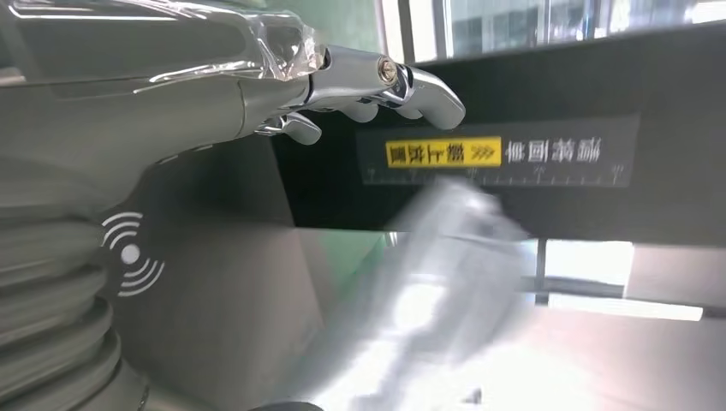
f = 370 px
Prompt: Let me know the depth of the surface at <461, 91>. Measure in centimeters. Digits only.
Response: 26.6

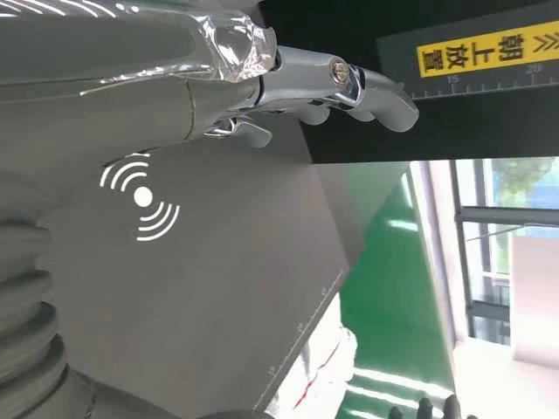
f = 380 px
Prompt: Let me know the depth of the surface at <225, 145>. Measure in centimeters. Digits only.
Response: 28.2

